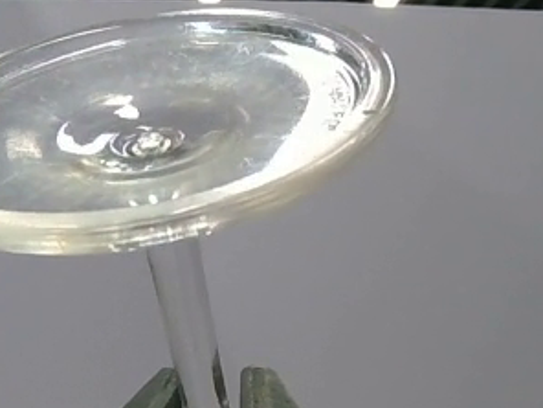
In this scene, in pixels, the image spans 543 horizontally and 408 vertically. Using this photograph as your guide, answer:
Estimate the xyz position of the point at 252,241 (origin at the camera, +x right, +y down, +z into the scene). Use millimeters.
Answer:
(-22, 45, 828)

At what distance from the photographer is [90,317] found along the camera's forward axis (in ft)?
2.723

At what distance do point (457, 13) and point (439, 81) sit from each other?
0.079 meters

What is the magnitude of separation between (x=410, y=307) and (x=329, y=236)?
0.124 m

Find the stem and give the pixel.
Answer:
(186, 329)

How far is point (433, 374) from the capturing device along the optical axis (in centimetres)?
82.1

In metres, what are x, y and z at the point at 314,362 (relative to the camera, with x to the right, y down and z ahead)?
(0.050, 0.184, 0.820)

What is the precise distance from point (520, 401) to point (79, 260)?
1.765 ft

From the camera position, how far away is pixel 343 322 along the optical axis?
2.700ft

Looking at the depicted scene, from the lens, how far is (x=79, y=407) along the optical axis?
0.826 m

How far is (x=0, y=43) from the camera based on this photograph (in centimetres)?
84.3

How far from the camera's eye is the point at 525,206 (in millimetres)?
838

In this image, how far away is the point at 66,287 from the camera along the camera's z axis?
32.74 inches

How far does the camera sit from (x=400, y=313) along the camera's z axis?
2.708ft

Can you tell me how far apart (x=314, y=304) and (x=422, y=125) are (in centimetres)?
23.7
